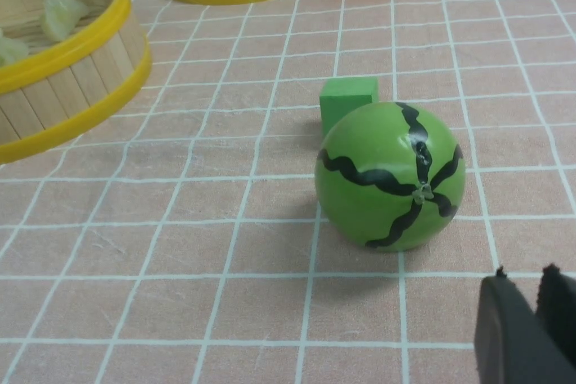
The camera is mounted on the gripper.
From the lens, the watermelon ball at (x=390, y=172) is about 23 cm away.
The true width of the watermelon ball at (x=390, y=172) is 7 cm.
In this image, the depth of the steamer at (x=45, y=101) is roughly 38 cm.
